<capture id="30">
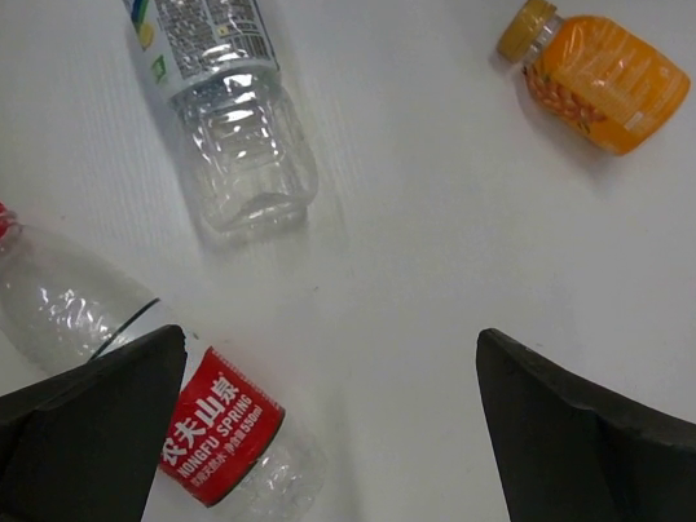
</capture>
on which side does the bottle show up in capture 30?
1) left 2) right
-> 2
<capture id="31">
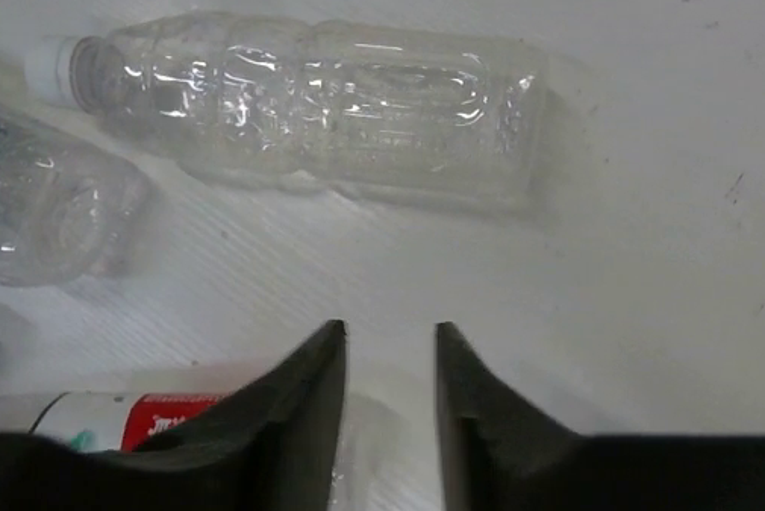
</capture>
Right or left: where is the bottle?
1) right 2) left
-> 2
